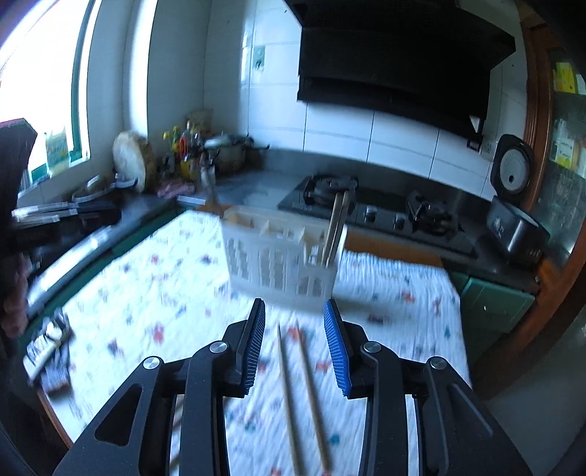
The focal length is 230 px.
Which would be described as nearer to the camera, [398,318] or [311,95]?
[398,318]

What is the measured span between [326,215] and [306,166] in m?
0.475

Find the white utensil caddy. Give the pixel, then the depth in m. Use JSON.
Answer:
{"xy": [282, 256], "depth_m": 0.323}

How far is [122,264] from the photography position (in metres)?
0.437

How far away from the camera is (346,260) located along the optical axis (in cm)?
51.0

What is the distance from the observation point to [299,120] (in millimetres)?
1005

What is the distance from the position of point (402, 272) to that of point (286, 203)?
1.542ft

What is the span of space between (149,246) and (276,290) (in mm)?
385

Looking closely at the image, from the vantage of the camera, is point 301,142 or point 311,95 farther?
point 301,142

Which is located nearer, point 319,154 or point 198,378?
point 198,378

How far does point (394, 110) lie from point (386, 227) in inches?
22.03

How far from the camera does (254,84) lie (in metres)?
0.954

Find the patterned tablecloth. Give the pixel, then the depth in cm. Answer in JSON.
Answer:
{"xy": [147, 293], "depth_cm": 37.8}

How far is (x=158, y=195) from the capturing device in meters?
0.830

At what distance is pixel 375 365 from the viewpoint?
6.8cm

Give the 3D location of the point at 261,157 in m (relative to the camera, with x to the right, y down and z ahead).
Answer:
(-0.168, -0.497, 1.148)

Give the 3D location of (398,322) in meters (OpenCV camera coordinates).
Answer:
(0.193, 0.133, 0.362)

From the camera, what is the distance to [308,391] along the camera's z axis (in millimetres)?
257

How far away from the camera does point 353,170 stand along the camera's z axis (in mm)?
1032
